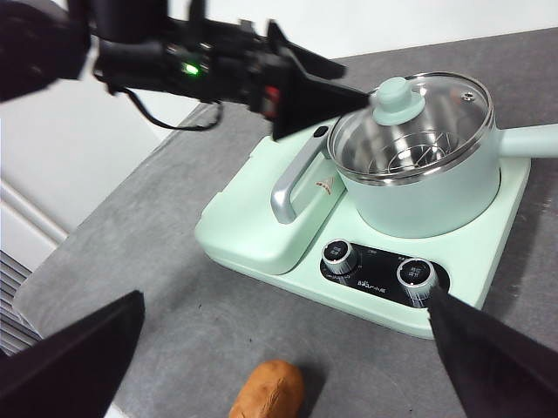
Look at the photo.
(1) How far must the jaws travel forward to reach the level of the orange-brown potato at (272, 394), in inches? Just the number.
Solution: 6.8
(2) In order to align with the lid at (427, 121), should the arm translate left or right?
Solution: right
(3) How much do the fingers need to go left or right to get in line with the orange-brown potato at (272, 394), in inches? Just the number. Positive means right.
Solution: -0.5
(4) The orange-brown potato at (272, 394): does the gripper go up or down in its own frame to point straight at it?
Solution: down
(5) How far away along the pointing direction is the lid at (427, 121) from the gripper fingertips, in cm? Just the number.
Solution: 30.9
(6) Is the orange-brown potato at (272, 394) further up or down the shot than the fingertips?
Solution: down
